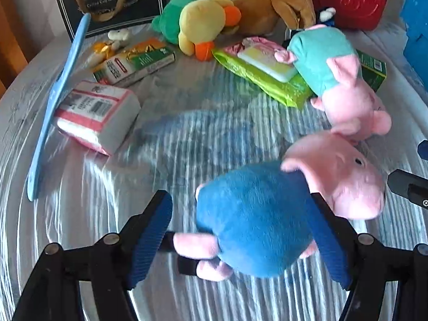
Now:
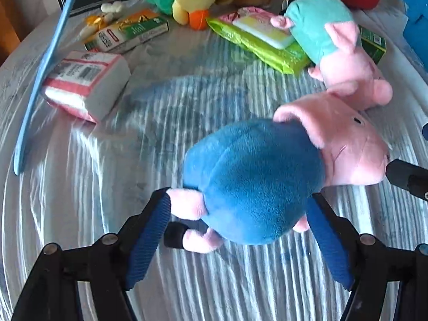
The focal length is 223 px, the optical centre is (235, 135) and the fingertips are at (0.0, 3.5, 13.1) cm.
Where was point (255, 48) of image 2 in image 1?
[260, 82]
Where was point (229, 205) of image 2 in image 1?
[240, 246]
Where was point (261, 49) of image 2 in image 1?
[266, 83]
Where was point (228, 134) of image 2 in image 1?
[239, 183]
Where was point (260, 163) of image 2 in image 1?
[269, 214]
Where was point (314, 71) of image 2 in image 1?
[316, 102]
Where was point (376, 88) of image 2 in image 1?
[376, 120]
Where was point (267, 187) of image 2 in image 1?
[274, 233]
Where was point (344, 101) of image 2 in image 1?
[345, 139]
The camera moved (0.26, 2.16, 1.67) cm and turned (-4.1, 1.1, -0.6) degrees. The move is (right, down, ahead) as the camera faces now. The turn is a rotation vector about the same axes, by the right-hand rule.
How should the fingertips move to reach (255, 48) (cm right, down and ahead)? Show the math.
Same point in image 1: (260, 82)
Lens distortion: too large to triangulate
Estimated depth ≈ 28.5 cm
Right of the camera ≈ 2.7 cm
Down from the camera ≈ -11.8 cm
From the fingertips = (right, down, depth) - fingertips = (2.7, -11.8, 28.5) - (0.0, 3.5, 13.1) = (2.7, -15.3, 15.4) cm
Is that point where the fingertips would close? no
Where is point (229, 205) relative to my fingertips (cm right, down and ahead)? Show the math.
Same point in image 1: (240, 246)
Lens distortion: too large to triangulate
Estimated depth ≈ 14.1 cm
Right of the camera ≈ -0.4 cm
Down from the camera ≈ 4.6 cm
From the fingertips = (right, down, depth) - fingertips = (-0.4, 4.6, 14.1) - (0.0, 3.5, 13.1) = (-0.4, 1.1, 1.0) cm
Is that point where the fingertips would close? maybe
